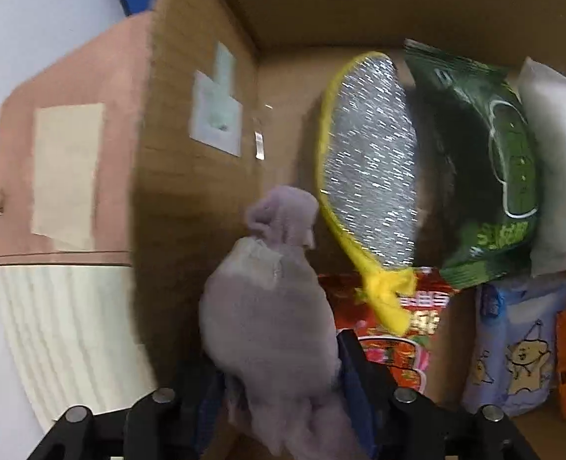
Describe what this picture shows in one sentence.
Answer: A dark gripper reaches into a cardboard box around a soft greyish-purple object, with a silver-and-yellow item and green, red and blue packets nearby.
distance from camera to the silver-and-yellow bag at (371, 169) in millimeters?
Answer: roughly 121 mm
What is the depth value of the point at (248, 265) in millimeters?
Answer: roughly 86 mm
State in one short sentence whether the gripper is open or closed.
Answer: The gripper is partly open, with its fingers apart.
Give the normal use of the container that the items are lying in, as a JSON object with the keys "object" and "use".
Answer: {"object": "cardboard box", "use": "storing or shipping items"}
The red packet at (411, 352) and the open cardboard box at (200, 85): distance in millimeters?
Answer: roughly 156 mm
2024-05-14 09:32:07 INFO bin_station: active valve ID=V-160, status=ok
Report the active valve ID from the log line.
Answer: Valve ID V-160
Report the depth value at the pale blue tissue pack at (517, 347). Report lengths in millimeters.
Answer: roughly 129 mm
